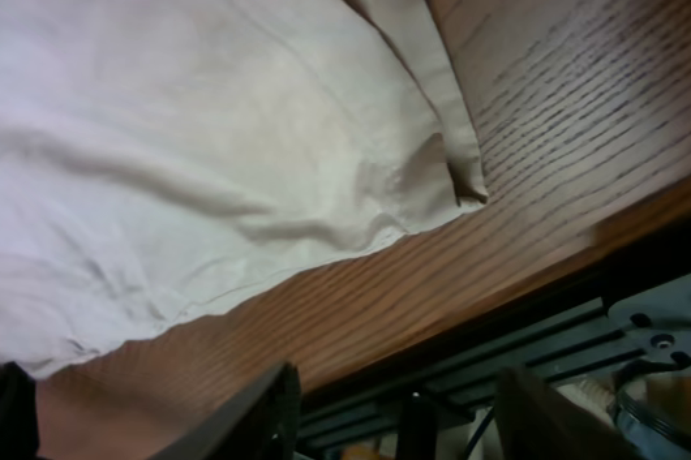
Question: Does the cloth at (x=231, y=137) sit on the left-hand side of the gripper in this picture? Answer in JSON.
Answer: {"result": true}

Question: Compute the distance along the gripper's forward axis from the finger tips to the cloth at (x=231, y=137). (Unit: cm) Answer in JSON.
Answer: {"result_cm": 10.6}

